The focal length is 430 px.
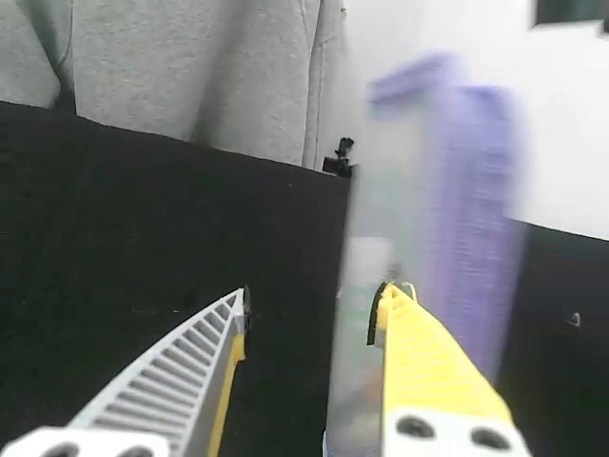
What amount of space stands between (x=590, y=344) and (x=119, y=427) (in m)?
0.496

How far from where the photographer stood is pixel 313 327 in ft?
1.274

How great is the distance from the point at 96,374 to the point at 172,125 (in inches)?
12.70

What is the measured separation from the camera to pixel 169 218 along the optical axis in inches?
15.66

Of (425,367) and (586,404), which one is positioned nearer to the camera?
(425,367)

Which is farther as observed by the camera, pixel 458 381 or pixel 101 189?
pixel 101 189

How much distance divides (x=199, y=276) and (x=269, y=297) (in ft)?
0.222

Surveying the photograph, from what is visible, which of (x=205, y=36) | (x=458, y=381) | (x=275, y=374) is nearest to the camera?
(x=458, y=381)

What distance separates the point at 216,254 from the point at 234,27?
289mm

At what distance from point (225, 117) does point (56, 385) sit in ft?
1.189

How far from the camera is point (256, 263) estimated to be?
1.377 ft

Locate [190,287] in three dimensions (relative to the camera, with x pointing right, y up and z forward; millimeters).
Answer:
(-100, -53, 379)

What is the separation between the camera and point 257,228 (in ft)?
1.397

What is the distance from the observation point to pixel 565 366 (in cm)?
40.6

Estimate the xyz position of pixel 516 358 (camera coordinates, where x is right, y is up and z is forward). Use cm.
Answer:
(19.7, -12.2, 40.2)

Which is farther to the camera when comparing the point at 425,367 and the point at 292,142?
the point at 292,142

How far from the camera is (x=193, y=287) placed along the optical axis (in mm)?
380

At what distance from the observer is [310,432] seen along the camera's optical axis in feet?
0.996

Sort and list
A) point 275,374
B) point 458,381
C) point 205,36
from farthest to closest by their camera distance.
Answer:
1. point 205,36
2. point 275,374
3. point 458,381

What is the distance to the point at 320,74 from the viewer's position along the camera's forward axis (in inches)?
24.03

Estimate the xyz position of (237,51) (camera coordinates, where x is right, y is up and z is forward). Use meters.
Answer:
(-0.081, 0.214, 0.526)

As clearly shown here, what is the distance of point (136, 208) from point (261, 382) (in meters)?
0.190

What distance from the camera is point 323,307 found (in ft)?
1.346
